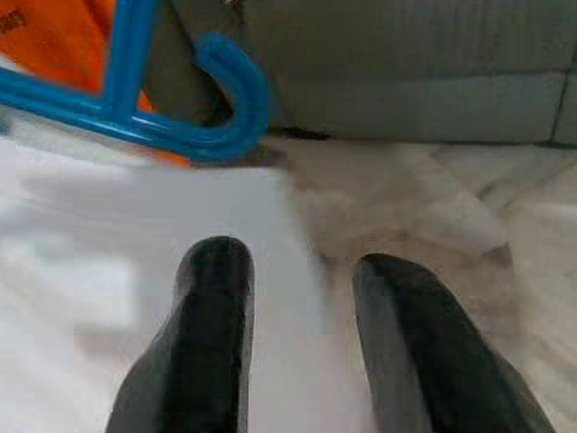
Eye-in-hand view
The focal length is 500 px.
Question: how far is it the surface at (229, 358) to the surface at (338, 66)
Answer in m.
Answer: Approx. 0.938m

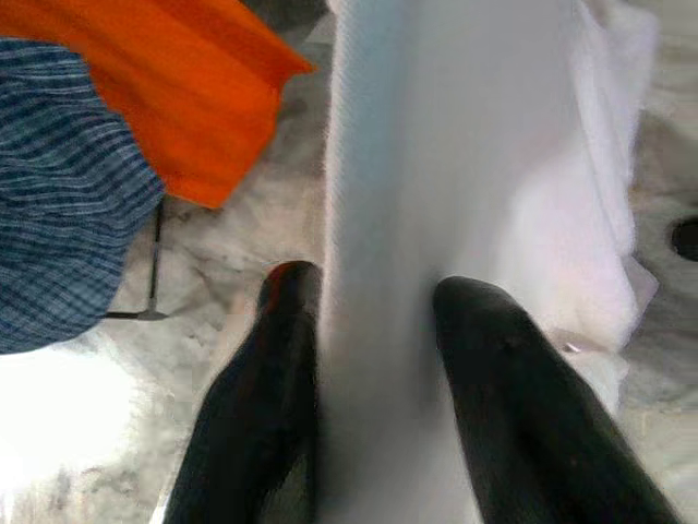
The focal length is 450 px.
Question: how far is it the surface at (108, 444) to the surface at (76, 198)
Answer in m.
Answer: Approx. 0.801m

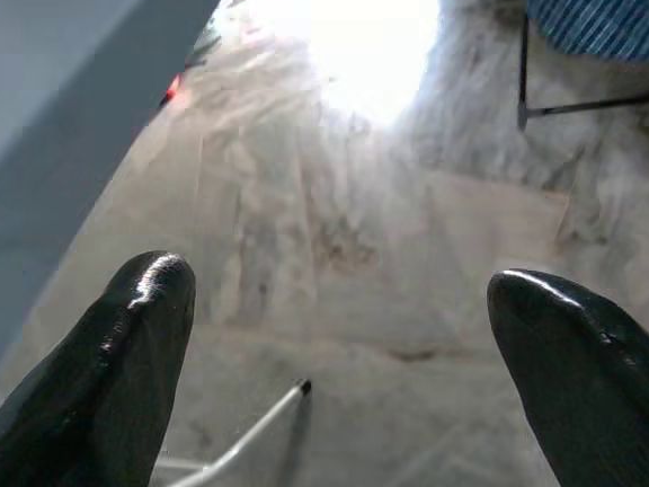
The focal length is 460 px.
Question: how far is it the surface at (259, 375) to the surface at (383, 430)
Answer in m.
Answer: Approx. 0.248m

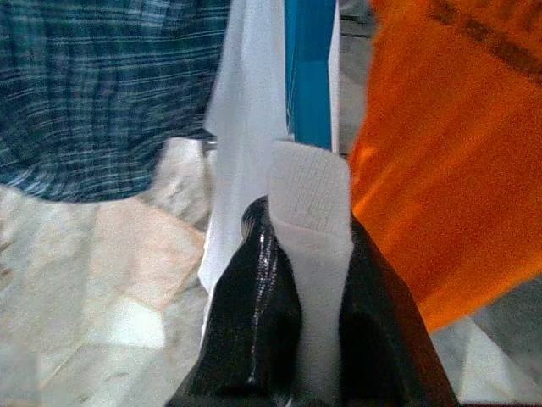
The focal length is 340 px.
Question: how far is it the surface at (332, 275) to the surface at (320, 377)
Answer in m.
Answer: Approx. 0.018m

